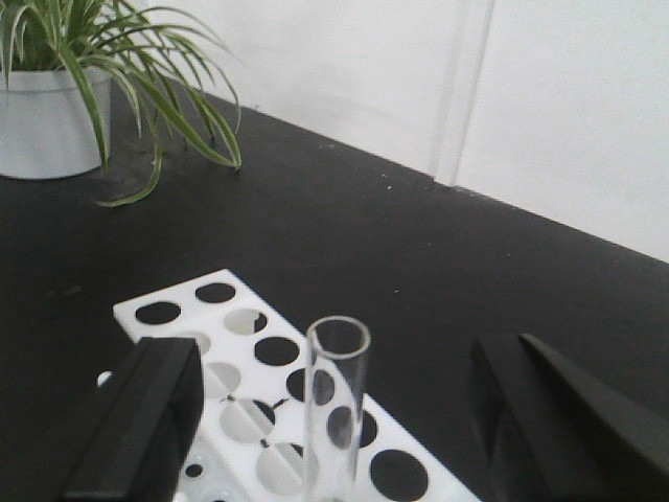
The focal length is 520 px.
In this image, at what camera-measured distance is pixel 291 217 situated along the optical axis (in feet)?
1.93

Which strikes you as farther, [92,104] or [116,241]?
[116,241]

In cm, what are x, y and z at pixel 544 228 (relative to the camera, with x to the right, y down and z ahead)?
(25.1, -0.7, 62.4)

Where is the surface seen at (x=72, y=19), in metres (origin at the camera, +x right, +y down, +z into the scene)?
(-0.275, -0.226, 0.547)

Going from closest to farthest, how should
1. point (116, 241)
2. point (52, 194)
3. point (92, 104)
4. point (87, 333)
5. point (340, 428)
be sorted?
point (340, 428) → point (87, 333) → point (92, 104) → point (116, 241) → point (52, 194)

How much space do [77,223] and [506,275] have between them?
44.0 centimetres

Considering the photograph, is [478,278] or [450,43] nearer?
[478,278]

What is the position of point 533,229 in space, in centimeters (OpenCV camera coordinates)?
(23.7, -0.5, 61.9)

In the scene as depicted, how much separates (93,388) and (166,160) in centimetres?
41.0

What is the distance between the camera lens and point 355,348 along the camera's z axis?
0.13m

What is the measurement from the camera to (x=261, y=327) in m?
0.28

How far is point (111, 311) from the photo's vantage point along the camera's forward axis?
41.8 centimetres

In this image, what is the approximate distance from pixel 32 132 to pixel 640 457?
64.6cm

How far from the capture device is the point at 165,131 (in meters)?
0.79

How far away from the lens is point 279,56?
867 millimetres

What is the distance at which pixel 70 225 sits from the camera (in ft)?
1.73

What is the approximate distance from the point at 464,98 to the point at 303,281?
0.35 m

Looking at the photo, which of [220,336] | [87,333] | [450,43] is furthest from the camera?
[450,43]

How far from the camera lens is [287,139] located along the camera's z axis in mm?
821

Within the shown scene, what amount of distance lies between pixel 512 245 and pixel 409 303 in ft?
0.59

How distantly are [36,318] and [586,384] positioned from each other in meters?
0.42

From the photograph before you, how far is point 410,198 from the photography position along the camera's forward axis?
66.6 cm

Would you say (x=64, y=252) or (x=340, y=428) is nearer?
(x=340, y=428)
